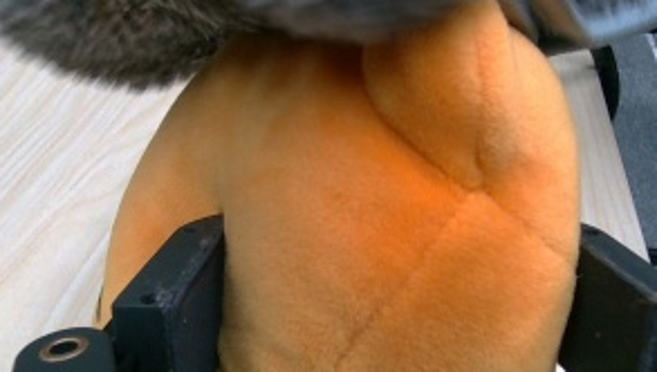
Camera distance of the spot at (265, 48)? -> 0.094 m
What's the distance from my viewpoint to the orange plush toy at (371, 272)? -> 0.071 m
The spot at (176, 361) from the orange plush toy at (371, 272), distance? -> 0.030 m
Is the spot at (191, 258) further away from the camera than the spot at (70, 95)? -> no
